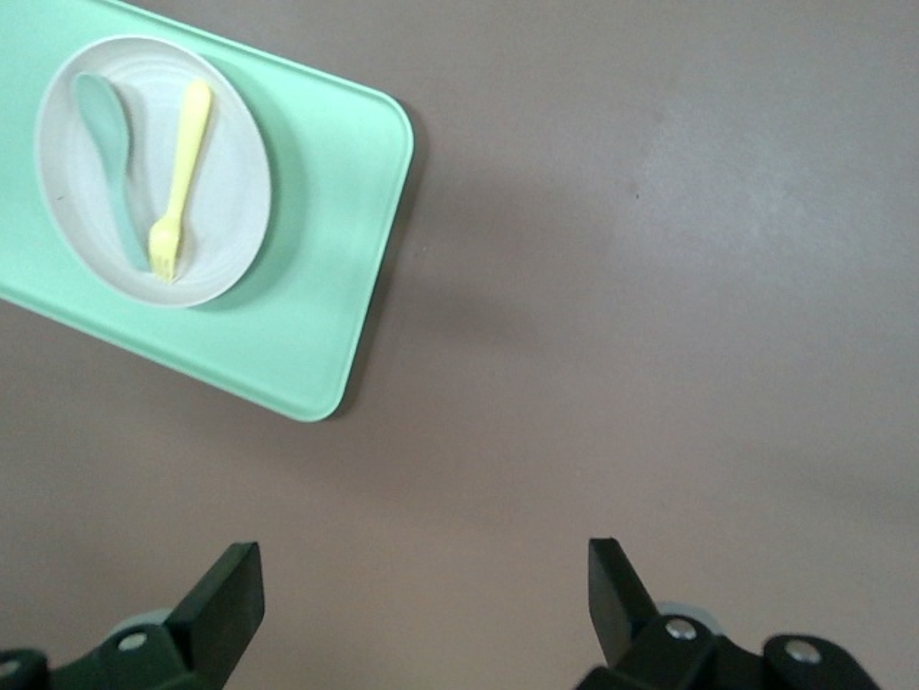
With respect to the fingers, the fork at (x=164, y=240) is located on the left.
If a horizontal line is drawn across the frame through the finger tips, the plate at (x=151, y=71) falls above it.
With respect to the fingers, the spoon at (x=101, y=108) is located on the left.
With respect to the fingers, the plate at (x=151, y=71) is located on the left.
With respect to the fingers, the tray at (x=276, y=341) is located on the left.
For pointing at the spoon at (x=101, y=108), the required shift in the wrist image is up.
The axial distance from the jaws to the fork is 291 millimeters.
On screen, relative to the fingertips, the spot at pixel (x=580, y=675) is lower.
